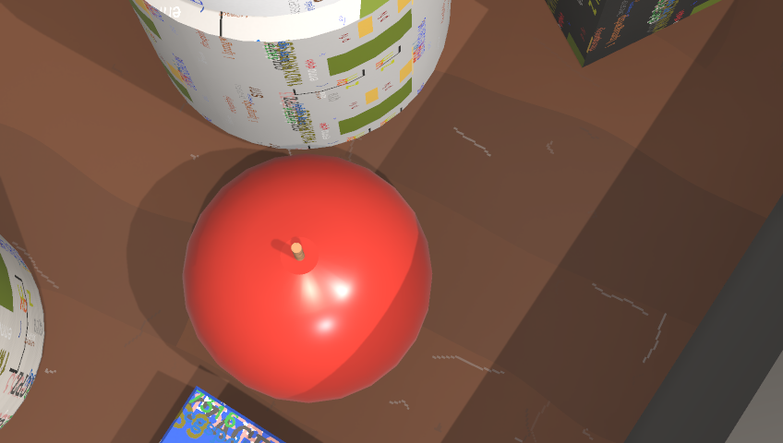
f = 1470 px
Input: Determine whether the spot at pixel 47,221 is located at a distance greater than 7 inches from the camera. Answer in JSON.
Output: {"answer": true}
Input: How far back from the lens is the spot at pixel 617,75 in inches? Answer in JSON.
Output: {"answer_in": 17.1}
Input: Quick check: how far is the spot at pixel 675,185 from the spot at pixel 47,221 in inches? Answer in JSON.
Output: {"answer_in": 7.2}
Input: What's the camera depth reading for the spot at pixel 205,281 in inches? Answer in JSON.
Output: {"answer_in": 14.6}
Input: camera-to-spot at pixel 675,185 minus camera-to-spot at pixel 282,253 in inches? Answer in JSON.
Output: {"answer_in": 2.5}
Input: What's the camera's distance to the spot at pixel 213,411 in inches? Answer in JSON.
Output: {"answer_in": 15.2}
